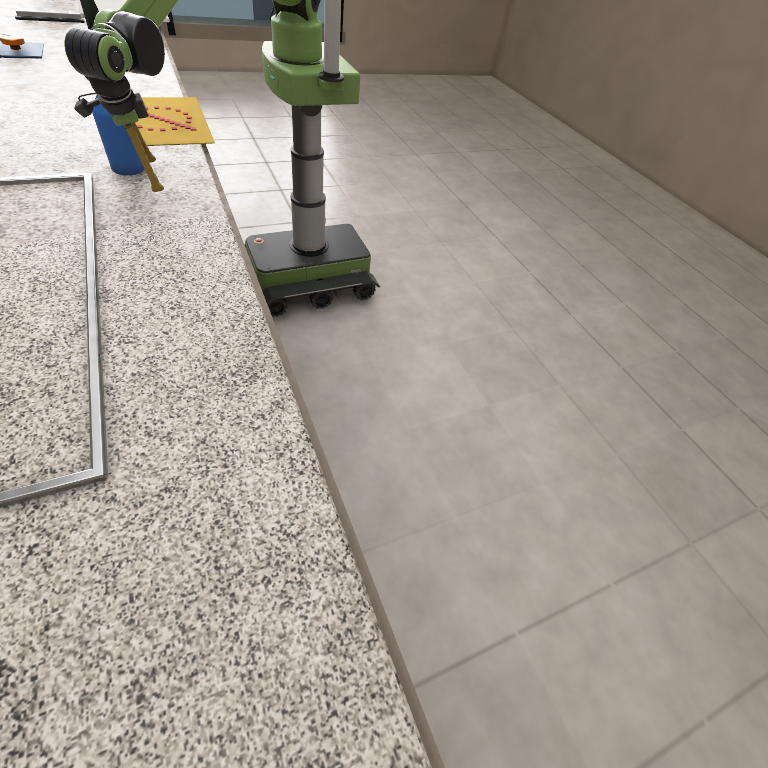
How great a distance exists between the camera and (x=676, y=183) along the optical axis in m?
3.816

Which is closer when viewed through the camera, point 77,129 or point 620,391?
point 77,129

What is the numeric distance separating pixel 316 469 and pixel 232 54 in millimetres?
5167

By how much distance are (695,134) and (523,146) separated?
1.358 m

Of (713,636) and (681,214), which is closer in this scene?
(713,636)

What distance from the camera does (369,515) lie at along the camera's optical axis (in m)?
1.633

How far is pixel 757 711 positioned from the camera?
1.381 meters

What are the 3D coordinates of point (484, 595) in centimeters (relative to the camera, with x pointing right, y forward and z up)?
(34.0, 150.2, -71.7)

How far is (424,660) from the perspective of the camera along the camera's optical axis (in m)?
1.356

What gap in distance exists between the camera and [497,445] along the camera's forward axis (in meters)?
1.909

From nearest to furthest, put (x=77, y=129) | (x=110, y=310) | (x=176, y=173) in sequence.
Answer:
(x=110, y=310)
(x=176, y=173)
(x=77, y=129)

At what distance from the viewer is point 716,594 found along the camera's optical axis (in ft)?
5.270

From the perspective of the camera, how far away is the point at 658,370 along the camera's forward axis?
2.356 m

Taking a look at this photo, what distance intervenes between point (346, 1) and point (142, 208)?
471.6 centimetres

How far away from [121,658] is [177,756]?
124mm

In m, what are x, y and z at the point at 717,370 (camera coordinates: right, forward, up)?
(1.819, 2.417, 0.074)

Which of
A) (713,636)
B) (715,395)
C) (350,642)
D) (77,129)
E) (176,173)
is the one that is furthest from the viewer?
(715,395)

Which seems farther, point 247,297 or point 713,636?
point 713,636

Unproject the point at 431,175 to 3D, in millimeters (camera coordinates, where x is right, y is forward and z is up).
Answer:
(377, 3517, 1655)

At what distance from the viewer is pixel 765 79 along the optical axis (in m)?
3.114

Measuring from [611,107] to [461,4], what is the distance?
6.879 ft

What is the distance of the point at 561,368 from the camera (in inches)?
89.40

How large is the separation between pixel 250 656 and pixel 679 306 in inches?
122.57
